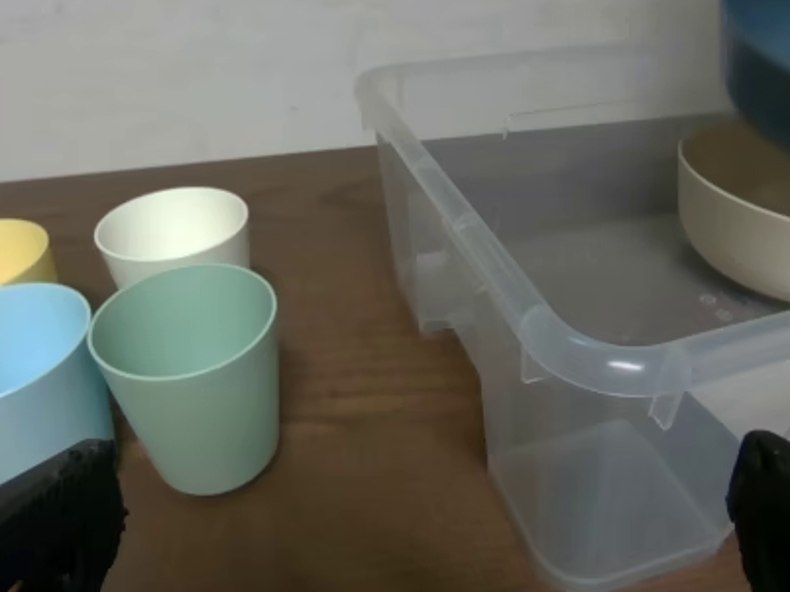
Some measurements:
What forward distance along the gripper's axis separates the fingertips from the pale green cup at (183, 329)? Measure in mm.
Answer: 187 mm ahead.
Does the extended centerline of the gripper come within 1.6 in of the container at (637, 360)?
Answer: No
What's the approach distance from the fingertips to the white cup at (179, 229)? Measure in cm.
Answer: Close to 26.0 cm.
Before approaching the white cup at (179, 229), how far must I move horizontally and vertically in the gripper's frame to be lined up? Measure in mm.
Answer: The in-plane displacement from the gripper axis to the white cup at (179, 229) amounts to 133 mm to the left and 81 mm down.
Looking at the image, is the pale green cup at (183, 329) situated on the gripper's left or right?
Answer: Should be left.
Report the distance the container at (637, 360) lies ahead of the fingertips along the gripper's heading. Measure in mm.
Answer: The container at (637, 360): 63 mm.
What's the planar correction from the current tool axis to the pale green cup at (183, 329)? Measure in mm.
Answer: It's 110 mm to the left and 101 mm down.
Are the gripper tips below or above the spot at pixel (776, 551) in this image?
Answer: The gripper tips appear above the spot at pixel (776, 551) in the image.
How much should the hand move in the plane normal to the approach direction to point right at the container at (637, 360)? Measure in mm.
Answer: To line the gripper up with the container at (637, 360) in its own frame, it should move 58 mm to the right and 26 mm down.
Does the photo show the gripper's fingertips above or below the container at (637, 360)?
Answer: In the photo, the gripper's fingertips are below the container at (637, 360).
